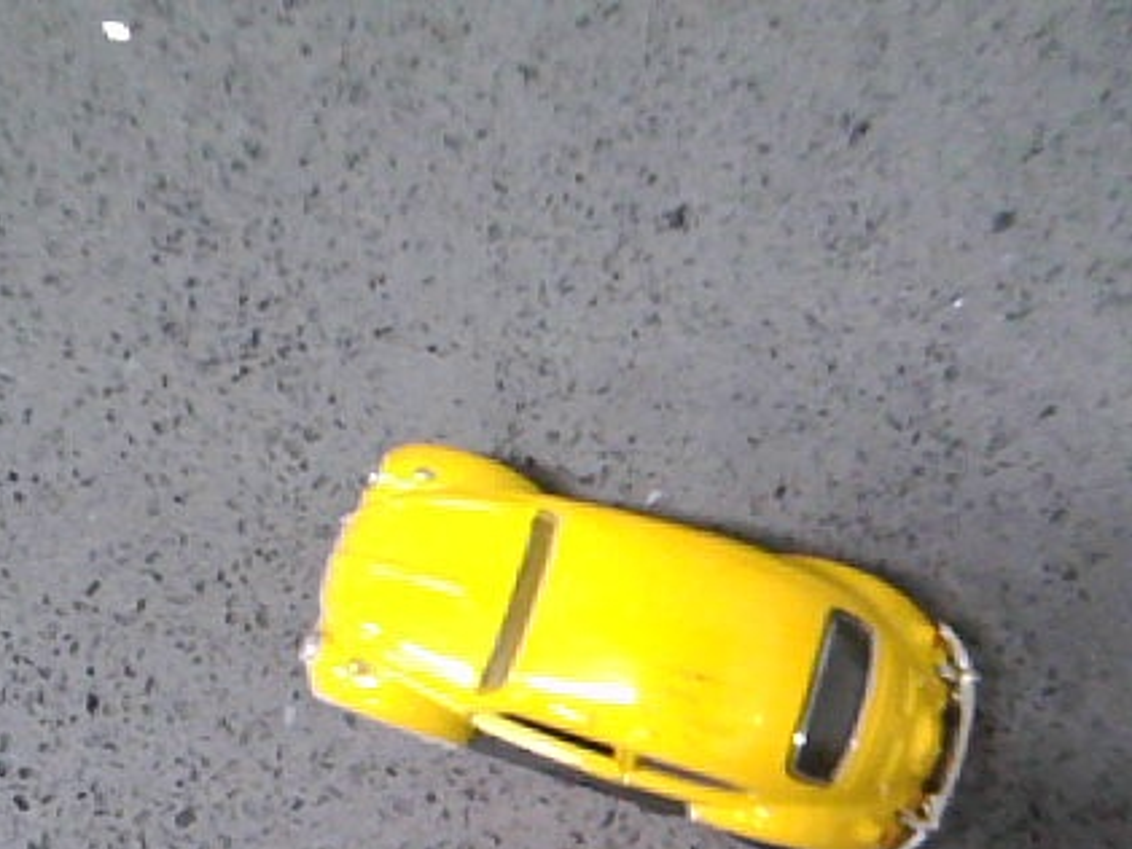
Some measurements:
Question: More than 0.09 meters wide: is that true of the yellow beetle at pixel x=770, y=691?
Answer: No.

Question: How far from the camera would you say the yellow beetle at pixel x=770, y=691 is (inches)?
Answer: Looks like 7.6 inches.

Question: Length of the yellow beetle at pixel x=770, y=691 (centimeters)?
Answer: Approximately 10.8 centimeters.

